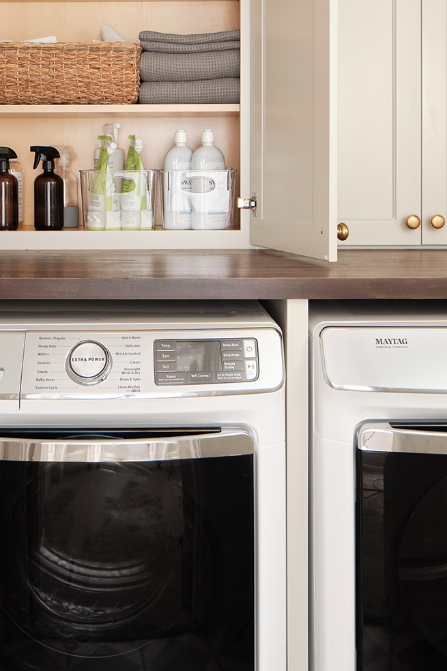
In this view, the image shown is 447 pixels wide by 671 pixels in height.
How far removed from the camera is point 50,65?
1859 mm

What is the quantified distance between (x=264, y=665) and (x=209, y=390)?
47 cm

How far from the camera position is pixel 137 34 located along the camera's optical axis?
6.91 feet

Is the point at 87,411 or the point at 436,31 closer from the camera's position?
the point at 87,411

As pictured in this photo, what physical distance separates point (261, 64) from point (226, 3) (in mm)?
405

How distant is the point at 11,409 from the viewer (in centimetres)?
120

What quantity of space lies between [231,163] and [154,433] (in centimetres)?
114

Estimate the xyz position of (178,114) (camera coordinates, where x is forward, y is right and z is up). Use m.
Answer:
(2.09, -0.12, 0.60)

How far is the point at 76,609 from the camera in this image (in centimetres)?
123

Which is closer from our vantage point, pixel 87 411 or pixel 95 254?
pixel 87 411

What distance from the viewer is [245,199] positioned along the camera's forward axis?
1.92 meters

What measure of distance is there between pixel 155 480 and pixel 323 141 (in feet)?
2.46

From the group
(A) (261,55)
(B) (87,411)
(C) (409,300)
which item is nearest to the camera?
(B) (87,411)

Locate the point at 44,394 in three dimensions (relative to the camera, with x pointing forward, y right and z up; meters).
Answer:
(1.20, -0.28, -0.09)

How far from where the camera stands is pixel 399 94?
6.39 ft

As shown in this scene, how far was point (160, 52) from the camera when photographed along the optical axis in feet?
6.42

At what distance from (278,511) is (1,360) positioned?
1.67 ft

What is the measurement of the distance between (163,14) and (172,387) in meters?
1.31

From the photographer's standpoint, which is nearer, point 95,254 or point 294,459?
point 294,459

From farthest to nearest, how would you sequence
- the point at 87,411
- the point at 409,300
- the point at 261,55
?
the point at 261,55, the point at 409,300, the point at 87,411

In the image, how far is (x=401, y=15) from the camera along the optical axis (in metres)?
1.92

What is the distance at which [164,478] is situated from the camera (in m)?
1.22

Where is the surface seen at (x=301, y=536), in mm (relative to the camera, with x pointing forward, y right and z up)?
(1352, 130, -341)
